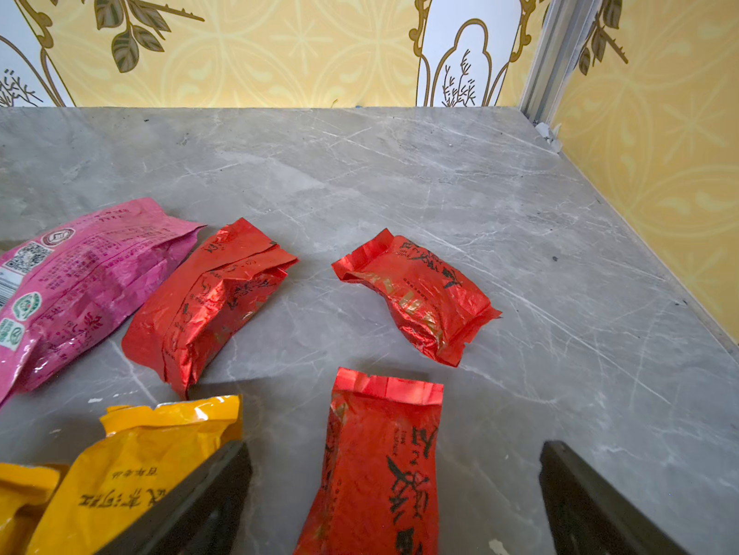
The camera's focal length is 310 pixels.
Work out how far the surface at (261,205) is from the camera's viewpoint.
Answer:
0.277m
Work out how far the surface at (725,121) is from the camera's viewpoint.
Answer:
0.235m
Work out how far the surface at (201,20) is from the camera's viewpoint.
Answer:
0.370m
Work out how far the surface at (112,70) is from the camera's viewpoint.
Answer:
0.393m
Work out how far the surface at (167,185) is from the camera's viewpoint.
Answer:
0.291m
Work out how far the surface at (165,481) is from the camera's viewpoint.
Answer:
0.099m
What's the depth to the surface at (256,89)?
Answer:
0.421m
How far is the surface at (167,185) to the surface at (256,89)?
Answer:
0.204m
